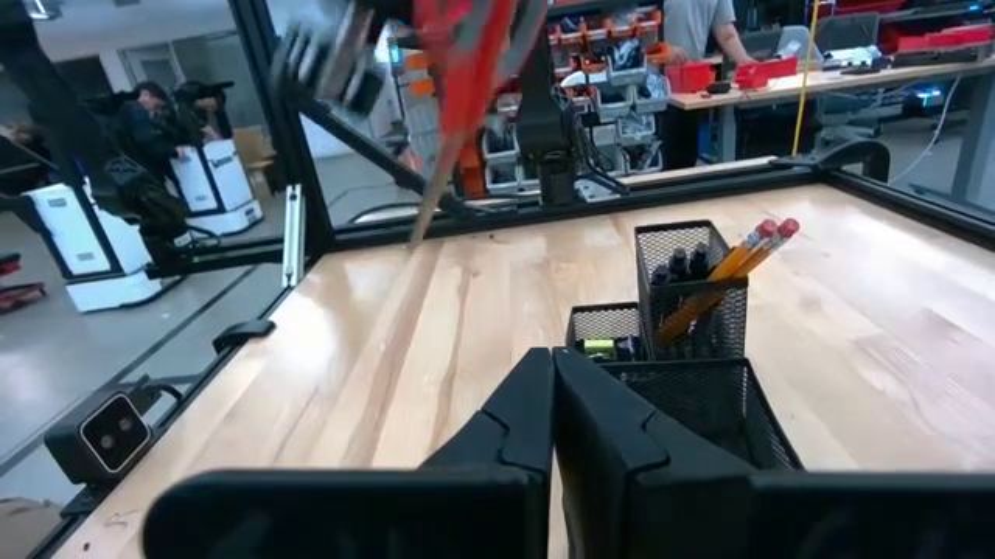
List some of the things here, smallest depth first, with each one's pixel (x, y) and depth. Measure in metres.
black mesh desk organizer: [723, 402], 0.287 m
black mesh desk organizer: [720, 333], 0.289 m
orange pencil: [678, 322], 0.293 m
black pen: [701, 333], 0.297 m
black pen: [678, 266], 0.307 m
black camera: [98, 441], 0.331 m
wooden workbench: [871, 334], 0.365 m
wooden workbench: [781, 89], 1.987 m
red plastic bin: [750, 76], 2.095 m
red plastic bin: [789, 65], 2.104 m
red plastic bin: [694, 76], 2.178 m
red plastic bin: [904, 42], 2.182 m
white robot base: [136, 289], 2.750 m

